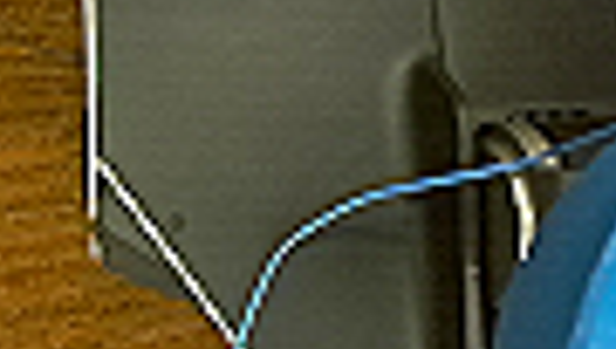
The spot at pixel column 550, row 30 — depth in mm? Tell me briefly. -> The spot at pixel column 550, row 30 has a depth from the camera of 476 millimeters.
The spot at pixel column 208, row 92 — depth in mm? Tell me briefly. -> The spot at pixel column 208, row 92 has a depth from the camera of 401 millimeters.
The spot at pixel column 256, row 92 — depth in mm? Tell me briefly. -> The spot at pixel column 256, row 92 has a depth from the camera of 403 millimeters.
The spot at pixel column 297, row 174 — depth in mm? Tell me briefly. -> The spot at pixel column 297, row 174 has a depth from the camera of 395 millimeters.
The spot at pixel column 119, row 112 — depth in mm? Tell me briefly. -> The spot at pixel column 119, row 112 has a depth from the camera of 392 millimeters.
